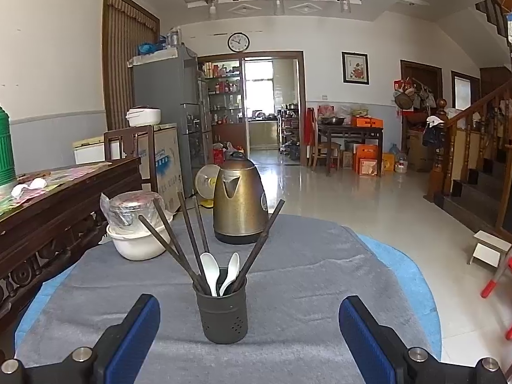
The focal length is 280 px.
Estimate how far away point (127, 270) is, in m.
0.623
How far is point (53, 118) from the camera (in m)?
1.583
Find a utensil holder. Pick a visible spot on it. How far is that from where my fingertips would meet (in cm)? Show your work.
Where the fingertips would meet: pixel (249, 298), depth ≈ 12.9 cm
Utensil holder: pixel (223, 316), depth ≈ 38.4 cm
Ahead = object depth - fingertip depth = 38.4 - 12.9 = 25.5 cm
Right of the fingertips ≈ -3.4 cm
Down from the fingertips ≈ 10.0 cm
Straight-line distance = √(ahead² + right² + down²) = √(25.5² + (-3.4)² + 10.0²) = 27.6 cm
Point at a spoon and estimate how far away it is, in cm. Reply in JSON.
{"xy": [233, 266], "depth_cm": 42.4}
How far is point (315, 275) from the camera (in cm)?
57.5
